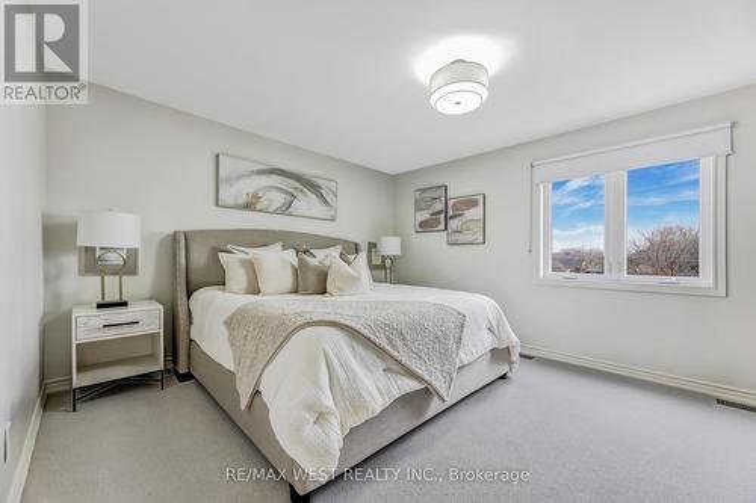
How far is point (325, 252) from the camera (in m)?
3.447
